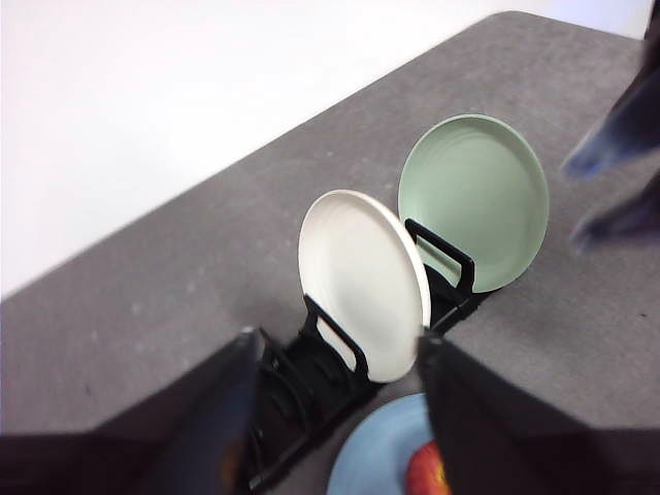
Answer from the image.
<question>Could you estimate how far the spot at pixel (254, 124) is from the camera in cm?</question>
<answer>Roughly 86.2 centimeters</answer>
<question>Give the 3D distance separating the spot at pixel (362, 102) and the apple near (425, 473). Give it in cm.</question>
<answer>Roughly 90.2 centimeters</answer>
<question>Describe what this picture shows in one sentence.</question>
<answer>A white plate and a green plate stand in a black rack on a dark grey surface, with a blue plate holding a red object that looks like an apple in front, partly hidden by blurry dark gripper parts.</answer>
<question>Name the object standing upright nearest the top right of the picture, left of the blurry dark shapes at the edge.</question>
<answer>It is a pale green plate standing in a black rack.</answer>
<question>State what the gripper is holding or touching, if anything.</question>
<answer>Nothing that can be clearly seen.</answer>
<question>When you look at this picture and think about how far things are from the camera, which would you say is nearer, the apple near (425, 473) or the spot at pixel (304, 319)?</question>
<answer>The apple near (425, 473)</answer>
